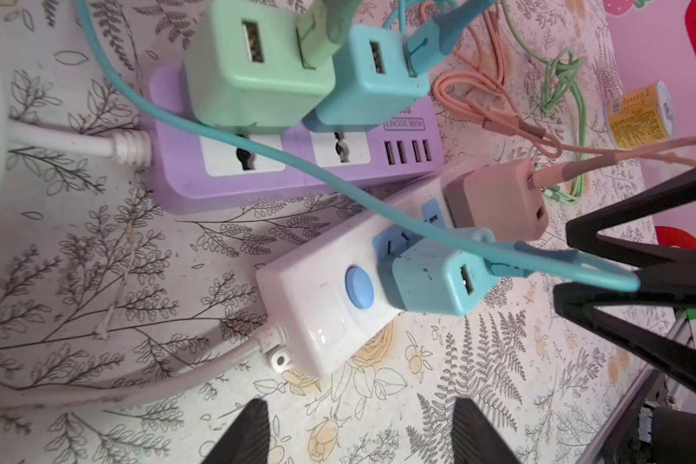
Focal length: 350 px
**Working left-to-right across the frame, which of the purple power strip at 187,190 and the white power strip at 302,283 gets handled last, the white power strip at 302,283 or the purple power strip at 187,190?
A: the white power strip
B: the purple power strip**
A

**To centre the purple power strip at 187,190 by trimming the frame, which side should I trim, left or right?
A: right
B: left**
A

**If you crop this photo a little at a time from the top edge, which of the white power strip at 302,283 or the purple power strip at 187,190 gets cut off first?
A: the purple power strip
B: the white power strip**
A

